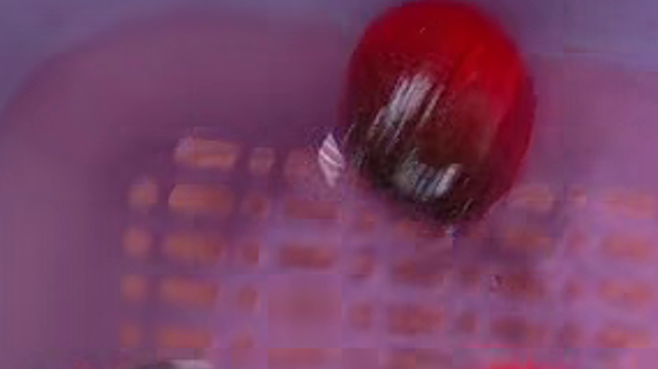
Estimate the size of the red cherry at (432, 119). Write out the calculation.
True size ≈ 2.9 cm
Edges: (393, 198), (485, 14)
Size in the image = √((485 − 393)² + (198 − 14)²) = 206 px
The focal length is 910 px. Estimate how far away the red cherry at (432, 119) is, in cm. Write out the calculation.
Distance = focal length × true size ÷ size in the image = 910 × 2.9 ÷ 206 = 12.8 cm
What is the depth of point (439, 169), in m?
0.127
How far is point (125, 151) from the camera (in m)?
0.137
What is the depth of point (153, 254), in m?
0.136
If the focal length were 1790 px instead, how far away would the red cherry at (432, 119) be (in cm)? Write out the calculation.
Distance = focal length × true size ÷ size in the image = 1790 × 2.9 ÷ 206 = 25.2 cm
